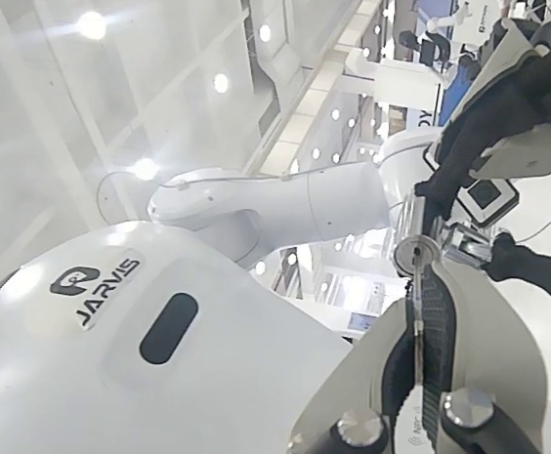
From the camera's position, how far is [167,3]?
4.641m

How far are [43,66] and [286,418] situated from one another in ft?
12.870

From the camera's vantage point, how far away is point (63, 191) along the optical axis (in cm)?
398.0

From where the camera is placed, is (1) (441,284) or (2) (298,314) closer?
(1) (441,284)

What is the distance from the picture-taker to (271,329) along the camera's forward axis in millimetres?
471

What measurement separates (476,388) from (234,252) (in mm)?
611

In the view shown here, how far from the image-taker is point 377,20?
21.453 feet

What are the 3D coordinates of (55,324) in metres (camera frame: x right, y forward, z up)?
(-0.169, 0.400, -0.077)

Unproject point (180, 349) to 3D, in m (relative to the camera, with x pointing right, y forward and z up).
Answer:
(-0.079, 0.414, -0.103)

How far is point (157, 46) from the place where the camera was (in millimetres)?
4642

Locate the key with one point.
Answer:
[419,326]

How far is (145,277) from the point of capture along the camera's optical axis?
0.444m

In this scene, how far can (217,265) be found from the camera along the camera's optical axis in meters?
0.509

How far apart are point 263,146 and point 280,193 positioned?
5.505 m

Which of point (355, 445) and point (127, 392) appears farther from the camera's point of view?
point (127, 392)

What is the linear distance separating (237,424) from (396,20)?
690.7 centimetres

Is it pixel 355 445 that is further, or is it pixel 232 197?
pixel 232 197

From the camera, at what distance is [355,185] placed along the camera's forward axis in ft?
2.093
